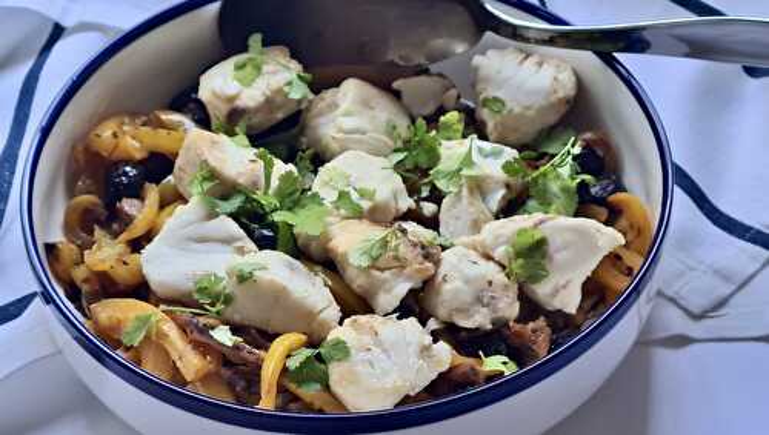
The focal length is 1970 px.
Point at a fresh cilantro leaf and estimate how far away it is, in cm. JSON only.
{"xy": [555, 183], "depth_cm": 78.4}
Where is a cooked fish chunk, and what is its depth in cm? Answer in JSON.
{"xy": [562, 252], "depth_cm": 74.6}
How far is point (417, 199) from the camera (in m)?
0.793
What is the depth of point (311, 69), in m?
0.854
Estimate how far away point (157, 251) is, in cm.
75.8
